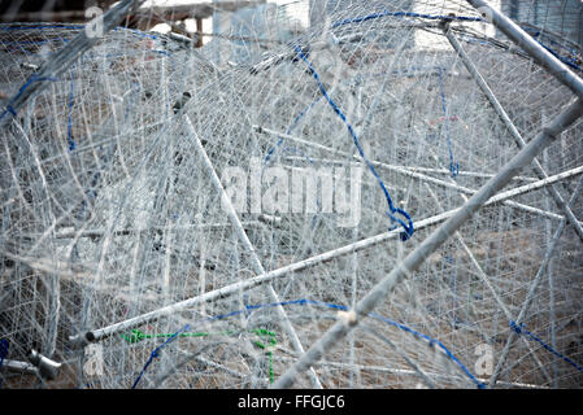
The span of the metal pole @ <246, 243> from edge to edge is 0.02 meters.
